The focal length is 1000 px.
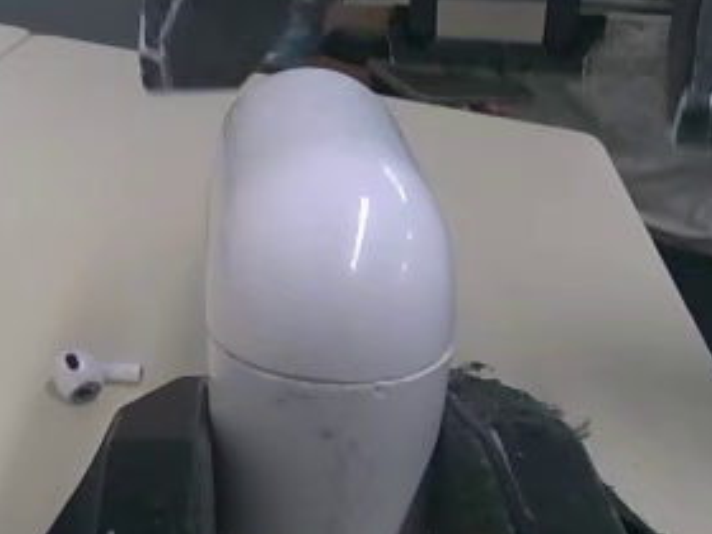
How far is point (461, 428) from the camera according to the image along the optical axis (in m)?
0.08

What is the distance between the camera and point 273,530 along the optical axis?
8.2 cm

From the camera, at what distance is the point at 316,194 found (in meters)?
0.08

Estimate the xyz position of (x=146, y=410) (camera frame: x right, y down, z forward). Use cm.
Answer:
(-1.8, 1.2, 8.3)

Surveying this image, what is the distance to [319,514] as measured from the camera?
0.262 feet

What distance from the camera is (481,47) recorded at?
0.20 meters

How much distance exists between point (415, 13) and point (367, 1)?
10mm

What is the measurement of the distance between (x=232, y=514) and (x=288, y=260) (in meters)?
0.02

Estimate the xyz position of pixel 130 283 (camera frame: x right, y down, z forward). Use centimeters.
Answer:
(-8.7, 0.7, 38.0)

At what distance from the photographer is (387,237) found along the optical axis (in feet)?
0.26

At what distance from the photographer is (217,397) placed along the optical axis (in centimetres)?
8.1

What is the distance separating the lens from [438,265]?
0.08 meters

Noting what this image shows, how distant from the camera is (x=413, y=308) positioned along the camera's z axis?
78 mm

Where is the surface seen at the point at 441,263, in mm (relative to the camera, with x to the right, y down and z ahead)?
(7, 0, 82)
